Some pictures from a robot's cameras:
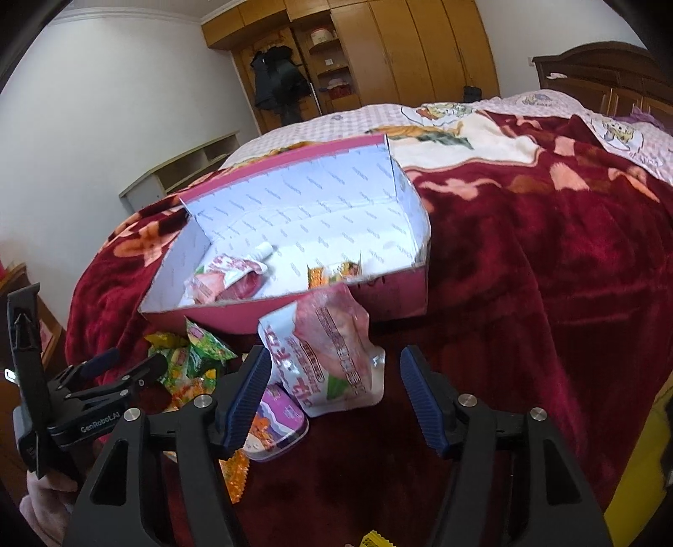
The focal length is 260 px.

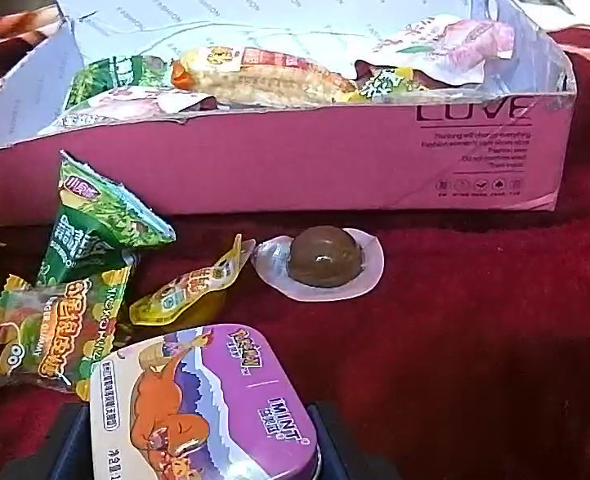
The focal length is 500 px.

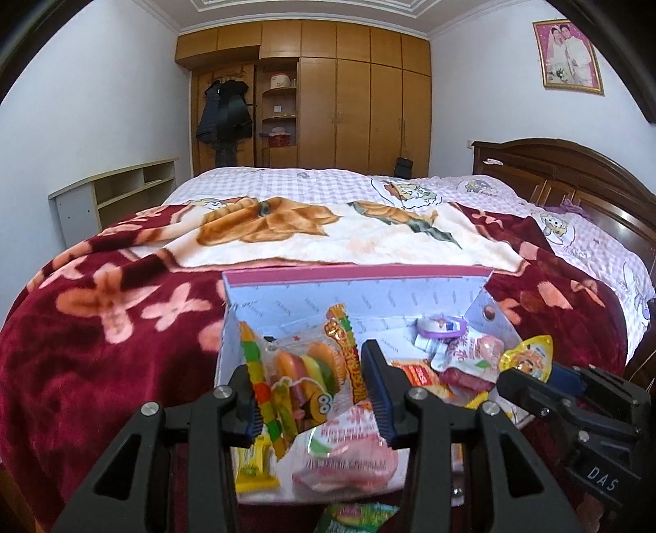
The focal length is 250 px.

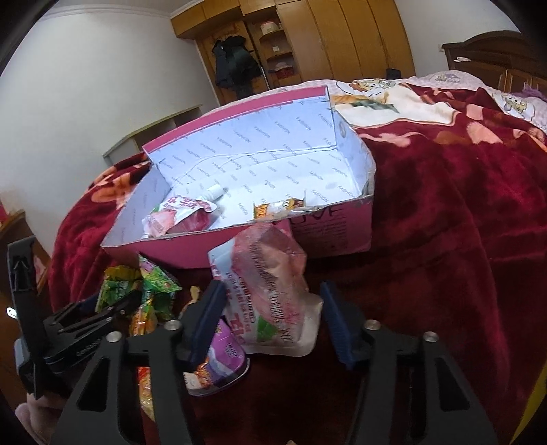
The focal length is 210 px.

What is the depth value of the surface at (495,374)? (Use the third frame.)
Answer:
0.177 m
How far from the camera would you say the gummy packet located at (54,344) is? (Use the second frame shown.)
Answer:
0.148 m
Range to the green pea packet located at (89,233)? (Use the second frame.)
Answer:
0.172 m
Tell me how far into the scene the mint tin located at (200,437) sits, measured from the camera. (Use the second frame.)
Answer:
0.097 m
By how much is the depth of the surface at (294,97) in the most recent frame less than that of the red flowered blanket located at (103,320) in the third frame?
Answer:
0.035 m
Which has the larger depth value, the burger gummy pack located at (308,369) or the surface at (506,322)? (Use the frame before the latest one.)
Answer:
the surface at (506,322)
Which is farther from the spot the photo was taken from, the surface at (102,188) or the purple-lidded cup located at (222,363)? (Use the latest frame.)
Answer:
the surface at (102,188)
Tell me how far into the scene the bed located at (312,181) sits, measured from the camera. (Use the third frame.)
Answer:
0.901 m
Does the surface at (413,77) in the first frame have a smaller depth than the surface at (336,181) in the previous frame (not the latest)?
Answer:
no
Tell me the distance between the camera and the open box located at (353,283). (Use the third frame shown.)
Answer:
0.221 m
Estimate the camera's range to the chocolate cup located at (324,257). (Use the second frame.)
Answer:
0.180 m
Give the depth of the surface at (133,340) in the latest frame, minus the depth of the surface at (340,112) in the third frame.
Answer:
-2.273 m
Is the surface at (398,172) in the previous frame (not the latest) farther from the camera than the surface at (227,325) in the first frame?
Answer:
yes
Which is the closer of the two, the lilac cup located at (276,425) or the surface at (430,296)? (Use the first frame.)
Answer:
the lilac cup located at (276,425)
